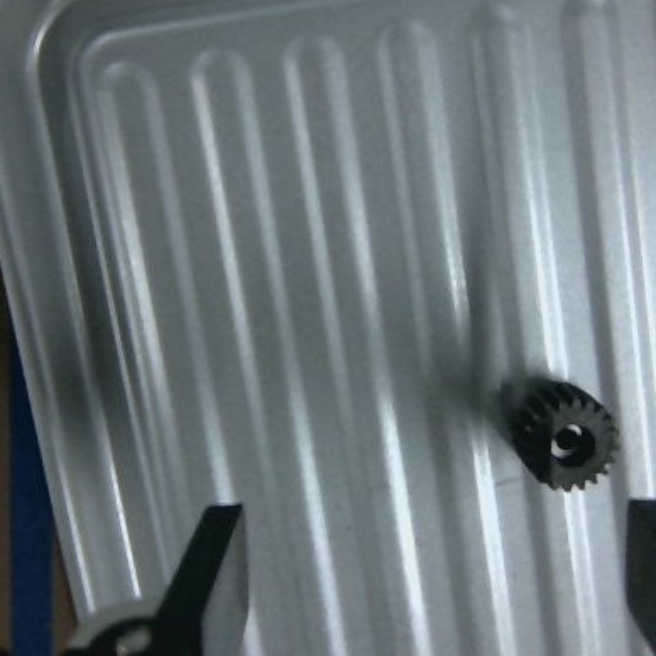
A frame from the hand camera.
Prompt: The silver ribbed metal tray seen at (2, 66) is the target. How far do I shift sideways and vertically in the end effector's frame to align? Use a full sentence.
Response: In the tool frame, pointing the fingers straight at the silver ribbed metal tray seen at (2, 66) calls for a shift of 91 mm left and 95 mm up.

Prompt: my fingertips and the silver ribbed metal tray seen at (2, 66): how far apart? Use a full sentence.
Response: The distance separating the silver ribbed metal tray seen at (2, 66) from the fingertips is 133 mm.

